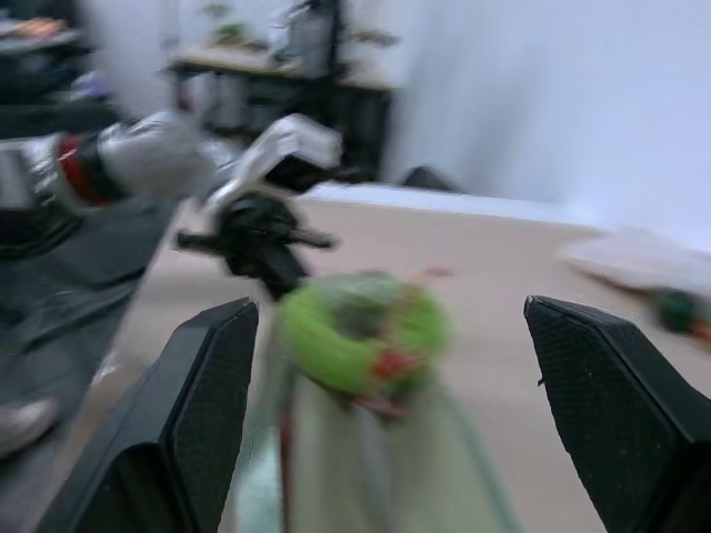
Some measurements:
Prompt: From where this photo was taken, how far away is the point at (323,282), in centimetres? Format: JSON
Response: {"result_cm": 21.0}

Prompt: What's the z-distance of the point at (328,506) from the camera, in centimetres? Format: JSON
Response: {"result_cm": 16.7}

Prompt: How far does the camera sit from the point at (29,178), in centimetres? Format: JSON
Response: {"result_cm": 34.0}

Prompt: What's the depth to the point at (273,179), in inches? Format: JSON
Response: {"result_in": 12.0}

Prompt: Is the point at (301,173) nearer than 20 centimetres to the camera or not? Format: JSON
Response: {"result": false}

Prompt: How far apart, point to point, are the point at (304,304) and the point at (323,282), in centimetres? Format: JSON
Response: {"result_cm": 1.6}

